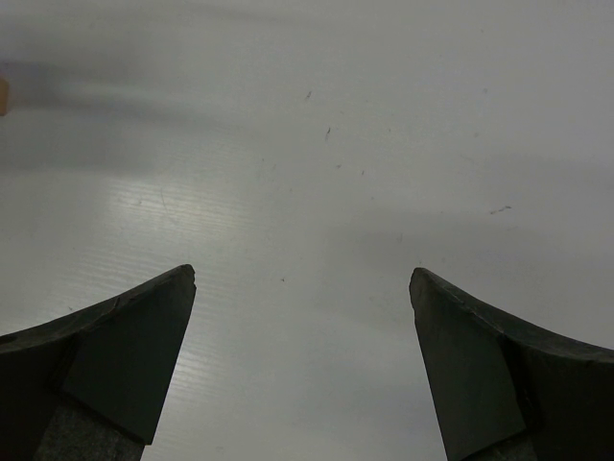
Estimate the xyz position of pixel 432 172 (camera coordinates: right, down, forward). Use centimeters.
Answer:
(9.3, -4.4, 29.7)

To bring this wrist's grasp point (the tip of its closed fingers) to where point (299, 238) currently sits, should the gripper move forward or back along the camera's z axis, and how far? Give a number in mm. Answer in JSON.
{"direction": "forward", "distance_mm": 141}

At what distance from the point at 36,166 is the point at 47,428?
0.298 m

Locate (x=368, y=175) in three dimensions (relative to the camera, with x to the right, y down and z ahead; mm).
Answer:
(42, -42, 297)

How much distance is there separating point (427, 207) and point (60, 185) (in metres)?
0.289

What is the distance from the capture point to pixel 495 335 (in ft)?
0.265

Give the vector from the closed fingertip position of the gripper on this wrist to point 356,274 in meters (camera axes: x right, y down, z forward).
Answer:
(0.037, 0.016, 0.137)

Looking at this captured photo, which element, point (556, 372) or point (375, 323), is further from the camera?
point (375, 323)

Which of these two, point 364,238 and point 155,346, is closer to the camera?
point 155,346

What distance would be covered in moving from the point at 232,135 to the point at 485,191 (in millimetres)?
205

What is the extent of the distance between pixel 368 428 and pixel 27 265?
0.937ft

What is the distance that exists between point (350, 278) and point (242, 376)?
10.8 centimetres

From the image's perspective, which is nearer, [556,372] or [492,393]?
[556,372]

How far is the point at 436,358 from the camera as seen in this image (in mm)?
116

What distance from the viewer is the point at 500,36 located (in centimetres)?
31.3

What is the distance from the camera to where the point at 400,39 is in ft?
1.026

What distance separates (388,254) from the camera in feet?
0.947

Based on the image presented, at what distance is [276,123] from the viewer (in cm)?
30.3

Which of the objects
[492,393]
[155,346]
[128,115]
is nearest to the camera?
[492,393]

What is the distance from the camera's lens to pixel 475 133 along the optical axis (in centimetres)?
30.2

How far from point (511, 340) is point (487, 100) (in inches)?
11.04

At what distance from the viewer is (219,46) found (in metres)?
0.312

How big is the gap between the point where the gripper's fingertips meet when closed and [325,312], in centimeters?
14.1

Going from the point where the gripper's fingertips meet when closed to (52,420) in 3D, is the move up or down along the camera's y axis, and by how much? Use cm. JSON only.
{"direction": "down", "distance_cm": 1.8}

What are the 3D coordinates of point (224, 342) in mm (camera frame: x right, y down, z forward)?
(-67, 84, 279)

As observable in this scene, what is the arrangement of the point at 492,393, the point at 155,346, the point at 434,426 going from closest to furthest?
the point at 492,393 < the point at 155,346 < the point at 434,426

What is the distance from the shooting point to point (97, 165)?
298mm
